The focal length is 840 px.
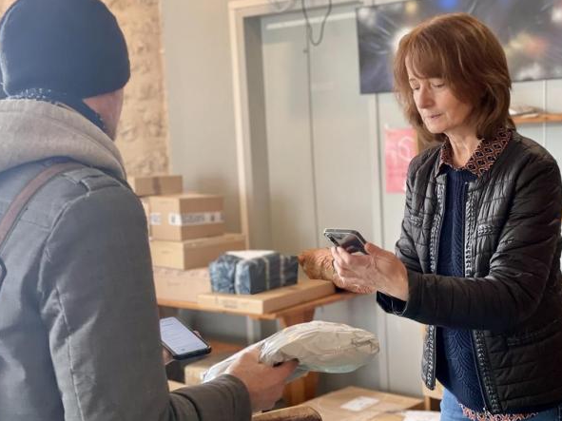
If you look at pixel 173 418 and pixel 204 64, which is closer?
pixel 173 418

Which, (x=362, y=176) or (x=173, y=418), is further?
(x=362, y=176)

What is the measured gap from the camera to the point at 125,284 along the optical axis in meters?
1.11

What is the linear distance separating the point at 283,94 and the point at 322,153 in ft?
1.36

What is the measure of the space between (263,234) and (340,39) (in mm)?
1198

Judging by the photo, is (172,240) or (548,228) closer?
(548,228)

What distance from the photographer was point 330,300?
417cm

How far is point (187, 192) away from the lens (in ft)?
16.5

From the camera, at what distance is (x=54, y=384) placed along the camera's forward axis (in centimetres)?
113

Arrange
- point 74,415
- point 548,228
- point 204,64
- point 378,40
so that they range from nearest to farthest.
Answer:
point 74,415 → point 548,228 → point 378,40 → point 204,64

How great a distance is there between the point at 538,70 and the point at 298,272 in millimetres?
1508

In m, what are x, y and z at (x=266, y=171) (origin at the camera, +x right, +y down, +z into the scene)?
(-0.08, -0.23, 4.87)

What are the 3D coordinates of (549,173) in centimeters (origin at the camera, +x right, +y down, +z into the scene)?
(57, -8, 179)

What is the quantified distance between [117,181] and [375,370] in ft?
11.5

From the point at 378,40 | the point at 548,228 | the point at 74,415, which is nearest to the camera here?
the point at 74,415

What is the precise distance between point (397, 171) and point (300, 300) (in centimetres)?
81

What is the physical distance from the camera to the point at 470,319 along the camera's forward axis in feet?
5.62

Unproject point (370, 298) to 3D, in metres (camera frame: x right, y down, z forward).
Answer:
(0.47, 0.47, 4.44)

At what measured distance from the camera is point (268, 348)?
1.48m

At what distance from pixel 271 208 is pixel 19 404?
3792 mm

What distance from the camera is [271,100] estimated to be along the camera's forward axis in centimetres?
480

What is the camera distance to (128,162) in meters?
5.14

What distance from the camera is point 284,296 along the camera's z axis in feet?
13.1
